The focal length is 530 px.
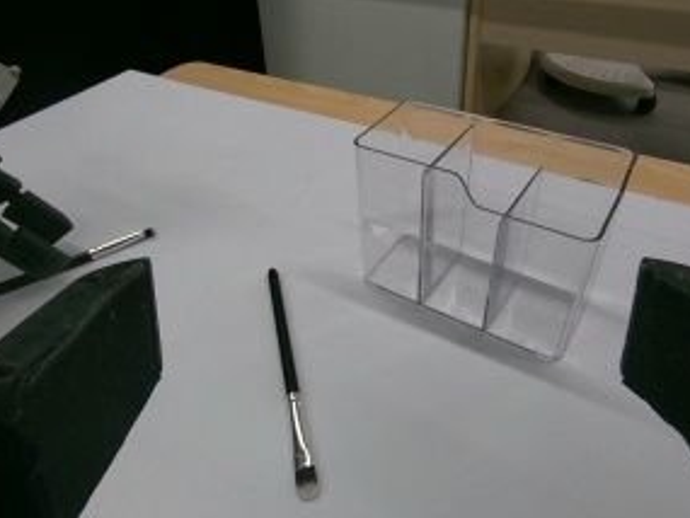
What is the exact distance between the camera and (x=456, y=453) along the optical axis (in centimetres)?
24.9

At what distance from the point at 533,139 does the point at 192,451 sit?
0.774ft

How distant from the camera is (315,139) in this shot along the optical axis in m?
0.489

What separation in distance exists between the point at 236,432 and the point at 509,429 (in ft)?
0.442

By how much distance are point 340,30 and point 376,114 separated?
1.223m

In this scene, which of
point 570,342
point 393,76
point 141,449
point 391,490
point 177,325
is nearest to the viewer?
point 391,490

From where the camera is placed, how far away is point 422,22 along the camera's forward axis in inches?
58.62

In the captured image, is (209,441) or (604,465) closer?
(604,465)

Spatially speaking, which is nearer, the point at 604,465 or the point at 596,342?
the point at 604,465

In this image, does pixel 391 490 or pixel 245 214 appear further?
pixel 245 214

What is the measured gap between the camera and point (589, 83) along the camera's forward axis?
172.2 cm

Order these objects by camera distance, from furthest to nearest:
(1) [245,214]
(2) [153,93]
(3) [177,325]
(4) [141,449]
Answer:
(2) [153,93] > (1) [245,214] > (3) [177,325] > (4) [141,449]

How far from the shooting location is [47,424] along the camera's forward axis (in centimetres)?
6.3

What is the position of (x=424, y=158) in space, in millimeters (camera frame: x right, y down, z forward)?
(48, -60, 315)

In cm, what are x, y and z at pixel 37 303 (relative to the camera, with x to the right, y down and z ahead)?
(-20.2, 2.9, 34.4)

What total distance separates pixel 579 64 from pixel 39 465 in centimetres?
203.5

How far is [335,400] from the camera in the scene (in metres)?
0.275

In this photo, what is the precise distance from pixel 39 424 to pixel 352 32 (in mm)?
1719

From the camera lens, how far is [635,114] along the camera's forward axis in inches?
67.23

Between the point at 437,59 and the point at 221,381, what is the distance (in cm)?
144.5

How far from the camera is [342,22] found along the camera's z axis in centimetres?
161.7

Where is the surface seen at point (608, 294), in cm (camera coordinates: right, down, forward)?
(16.0, 2.1, 31.8)

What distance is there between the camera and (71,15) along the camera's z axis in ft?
4.382
